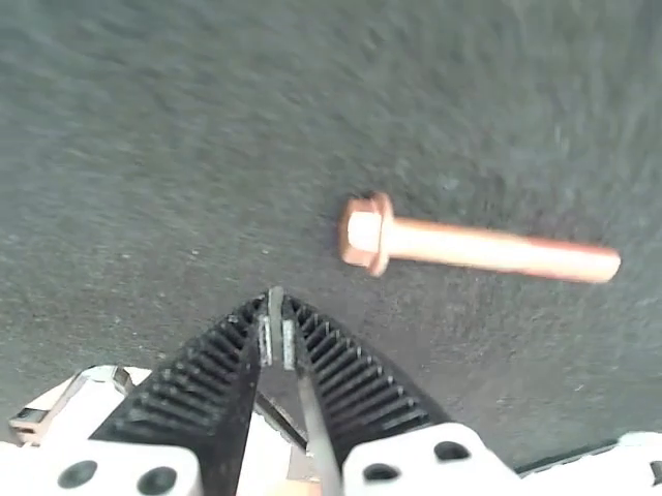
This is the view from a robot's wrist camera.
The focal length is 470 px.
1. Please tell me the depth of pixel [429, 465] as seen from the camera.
Depth: 8 centimetres.
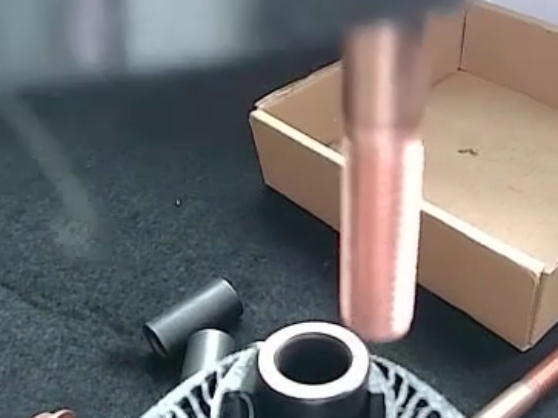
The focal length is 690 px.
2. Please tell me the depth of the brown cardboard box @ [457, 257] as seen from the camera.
Depth: 25 centimetres.
